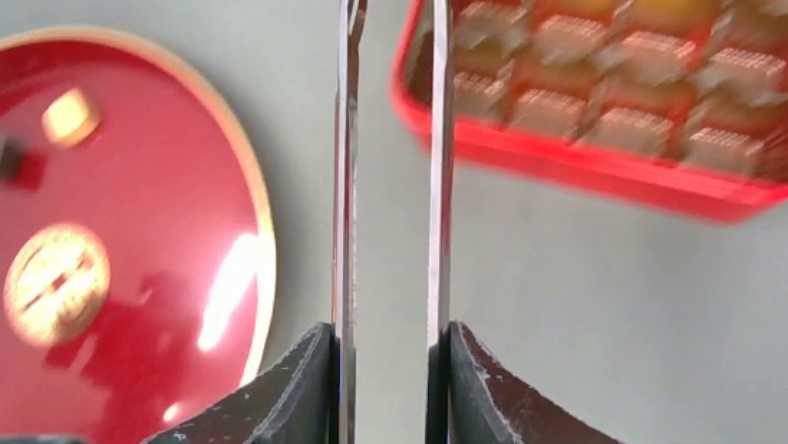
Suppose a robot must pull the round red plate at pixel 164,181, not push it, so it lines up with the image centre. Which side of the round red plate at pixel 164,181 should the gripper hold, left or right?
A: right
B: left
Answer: A
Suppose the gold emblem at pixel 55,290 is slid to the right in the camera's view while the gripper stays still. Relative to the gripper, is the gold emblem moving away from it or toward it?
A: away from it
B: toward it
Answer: B
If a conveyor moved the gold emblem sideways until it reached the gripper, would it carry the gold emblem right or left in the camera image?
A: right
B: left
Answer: A
